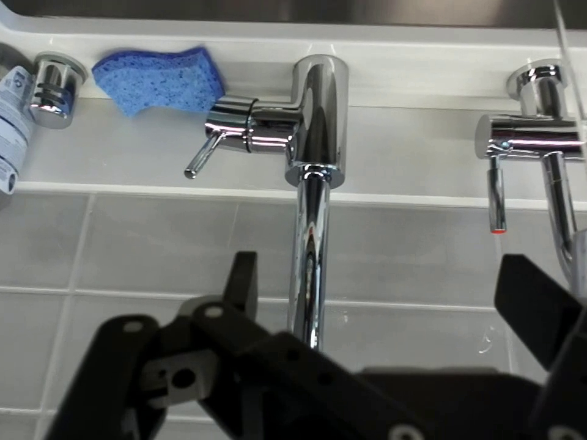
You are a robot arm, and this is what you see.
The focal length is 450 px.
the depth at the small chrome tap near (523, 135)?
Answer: about 383 mm
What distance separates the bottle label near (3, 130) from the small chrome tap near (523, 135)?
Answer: about 449 mm
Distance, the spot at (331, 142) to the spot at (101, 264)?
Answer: about 244 mm
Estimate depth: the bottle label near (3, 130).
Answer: about 390 mm
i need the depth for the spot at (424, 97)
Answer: about 454 mm
